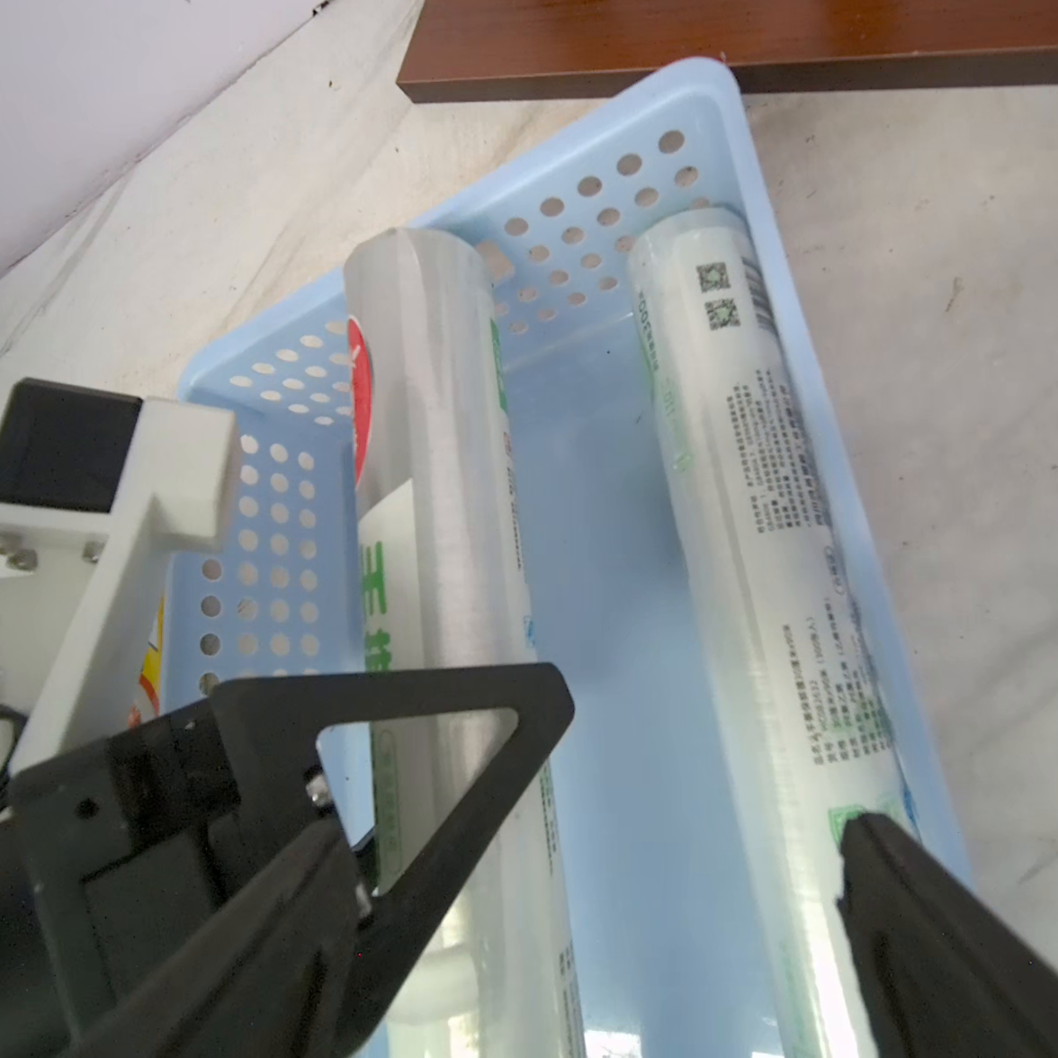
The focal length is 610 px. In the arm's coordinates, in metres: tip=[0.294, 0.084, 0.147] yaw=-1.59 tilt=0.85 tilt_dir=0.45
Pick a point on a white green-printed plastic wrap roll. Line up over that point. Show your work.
White green-printed plastic wrap roll: pixel (810, 748)
Where the gripper would land: (743, 777)
Gap right in the picture ~ 0.021 m
Gap up in the picture ~ 0.009 m
Picture right, in the arm's axes = (cos(yaw), sin(yaw)) = (cos(-1.59), sin(-1.59)) = (-0.019, -1.000)
Picture up, in the arm's axes = (-sin(yaw), cos(yaw)) = (1.000, -0.019)
Move = gap right * picture right + gap up * picture up = 0.021 * (-0.019, -1.000) + 0.009 * (1.000, -0.019) = (0.009, -0.021) m
New position = tip + move = (0.294, 0.084) + (0.009, -0.021) = (0.303, 0.063) m
Length of the move = sqrt(0.009**2 + (-0.021)**2) = 0.023 m
Lined up to begin with (within 0.02 m)? 0.023 >= 0.02, so no
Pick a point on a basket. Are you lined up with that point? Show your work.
Basket: pixel (264, 610)
Where the gripper would land: (743, 777)
Gap right in the picture ~ -0.207 m
Gap up in the picture ~ 0.053 m
Picture right, in the arm's axes = (cos(yaw), sin(yaw)) = (cos(-1.59), sin(-1.59)) = (-0.019, -1.000)
Picture up, in the arm's axes = (-sin(yaw), cos(yaw)) = (1.000, -0.019)
Move = gap right * picture right + gap up * picture up = -0.207 * (-0.019, -1.000) + 0.053 * (1.000, -0.019) = (0.057, 0.206) m
New position = tip + move = (0.294, 0.084) + (0.057, 0.206) = (0.351, 0.290) m
Length of the move = sqrt(0.057**2 + 0.206**2) = 0.214 m
Lined up (within 0.02 m)? 0.214 >= 0.02, so no
